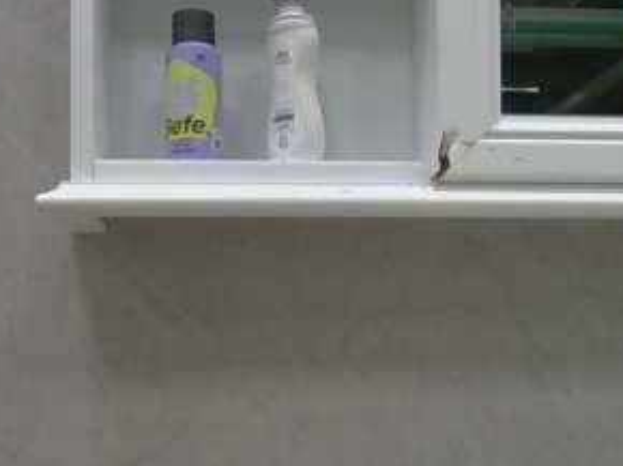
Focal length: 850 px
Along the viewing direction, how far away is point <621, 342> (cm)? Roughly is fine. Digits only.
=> 76
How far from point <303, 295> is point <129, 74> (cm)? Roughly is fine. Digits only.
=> 25
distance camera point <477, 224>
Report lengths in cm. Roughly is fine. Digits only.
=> 76
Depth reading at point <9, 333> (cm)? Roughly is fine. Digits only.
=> 72
